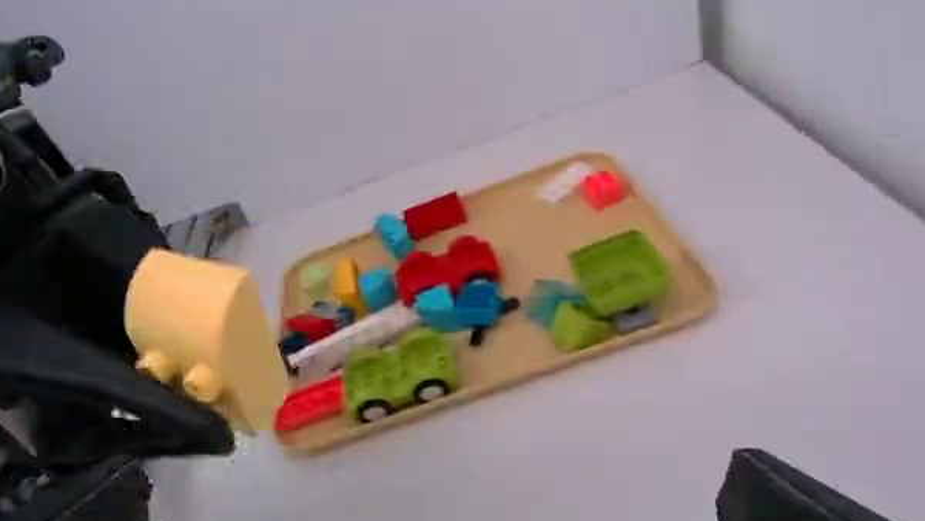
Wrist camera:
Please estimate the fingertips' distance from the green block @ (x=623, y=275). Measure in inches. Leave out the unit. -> 16.0
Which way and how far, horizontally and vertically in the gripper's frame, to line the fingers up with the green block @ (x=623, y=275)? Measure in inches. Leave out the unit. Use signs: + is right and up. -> (5.8, -5.5)
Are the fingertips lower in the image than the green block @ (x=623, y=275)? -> yes
